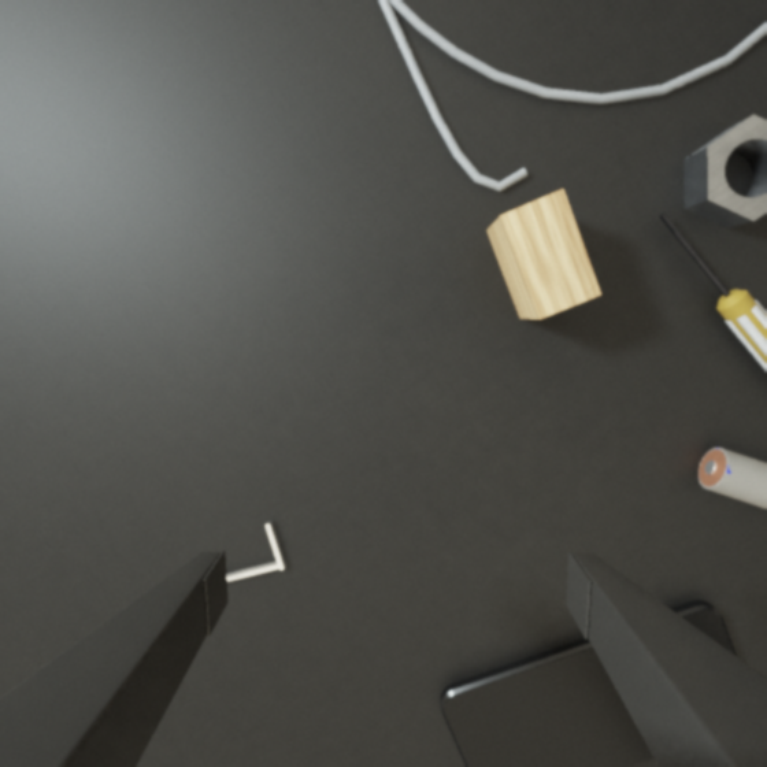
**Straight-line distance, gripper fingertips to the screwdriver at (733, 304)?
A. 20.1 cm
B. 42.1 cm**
A. 20.1 cm

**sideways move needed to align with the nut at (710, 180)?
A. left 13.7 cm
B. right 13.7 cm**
B. right 13.7 cm

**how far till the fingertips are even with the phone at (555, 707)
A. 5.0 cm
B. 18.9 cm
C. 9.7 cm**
C. 9.7 cm

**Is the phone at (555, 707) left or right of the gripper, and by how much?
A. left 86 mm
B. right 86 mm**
B. right 86 mm

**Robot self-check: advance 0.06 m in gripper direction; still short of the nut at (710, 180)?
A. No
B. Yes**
B. Yes

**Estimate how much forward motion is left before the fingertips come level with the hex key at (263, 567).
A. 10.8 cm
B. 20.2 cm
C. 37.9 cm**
A. 10.8 cm

